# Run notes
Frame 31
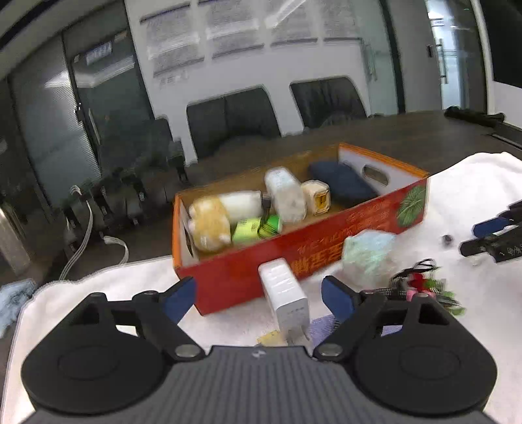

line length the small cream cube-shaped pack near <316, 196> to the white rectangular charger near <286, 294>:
20.4 centimeters
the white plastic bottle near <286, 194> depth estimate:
35.3 centimeters
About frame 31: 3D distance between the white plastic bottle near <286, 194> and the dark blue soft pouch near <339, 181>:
9.5 centimeters
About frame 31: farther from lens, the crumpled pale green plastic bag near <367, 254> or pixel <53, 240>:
pixel <53, 240>
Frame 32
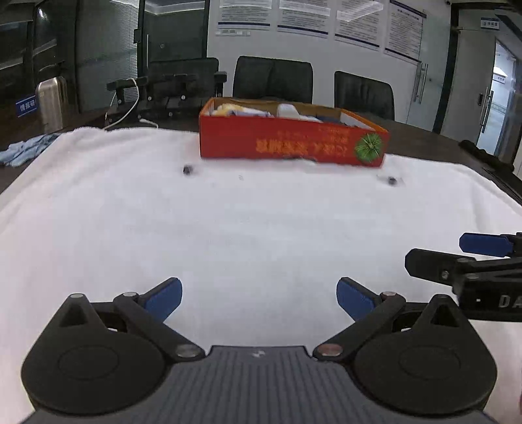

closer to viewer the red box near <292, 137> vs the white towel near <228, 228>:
the white towel
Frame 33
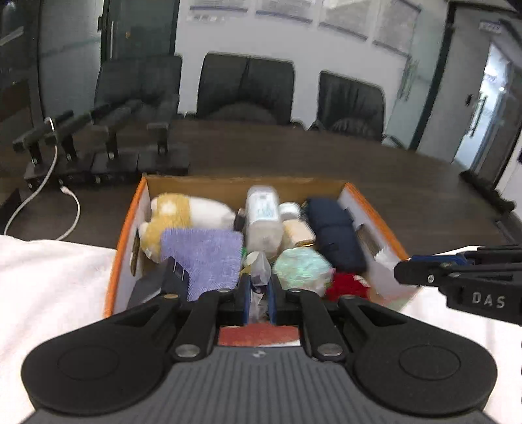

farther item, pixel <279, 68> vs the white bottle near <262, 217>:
pixel <279, 68>
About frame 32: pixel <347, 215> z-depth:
27.6 centimeters
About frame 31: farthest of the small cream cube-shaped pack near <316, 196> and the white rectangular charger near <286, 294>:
the small cream cube-shaped pack
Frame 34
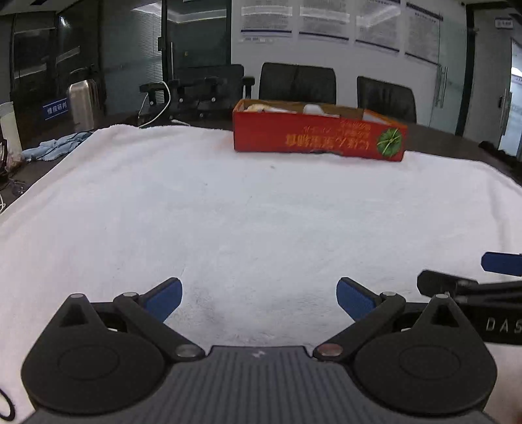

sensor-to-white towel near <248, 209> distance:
26.2 centimeters
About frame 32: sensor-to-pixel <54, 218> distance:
22.6 centimeters
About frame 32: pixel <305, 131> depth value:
35.6 centimeters
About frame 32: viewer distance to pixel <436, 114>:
255.5 centimeters
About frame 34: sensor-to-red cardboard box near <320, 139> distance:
38.9 centimeters
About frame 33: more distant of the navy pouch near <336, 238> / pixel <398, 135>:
pixel <398, 135>
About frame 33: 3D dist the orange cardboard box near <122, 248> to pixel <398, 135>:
348.5 centimeters
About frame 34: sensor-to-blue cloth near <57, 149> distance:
48.7 centimeters
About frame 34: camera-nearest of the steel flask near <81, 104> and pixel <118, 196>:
pixel <118, 196>
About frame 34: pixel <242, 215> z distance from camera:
25.1 centimeters
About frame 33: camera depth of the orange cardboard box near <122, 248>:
21.5 centimeters
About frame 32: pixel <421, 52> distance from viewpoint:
208.5 centimeters
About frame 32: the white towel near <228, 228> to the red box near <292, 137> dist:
19.8 centimeters
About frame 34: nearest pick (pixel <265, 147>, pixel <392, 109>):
pixel <265, 147>
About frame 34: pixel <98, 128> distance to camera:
72.4 centimeters
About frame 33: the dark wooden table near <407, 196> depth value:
54.6 centimeters
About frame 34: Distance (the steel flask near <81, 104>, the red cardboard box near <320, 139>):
85.5 centimeters
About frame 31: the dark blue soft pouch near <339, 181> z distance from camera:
37.3 centimeters
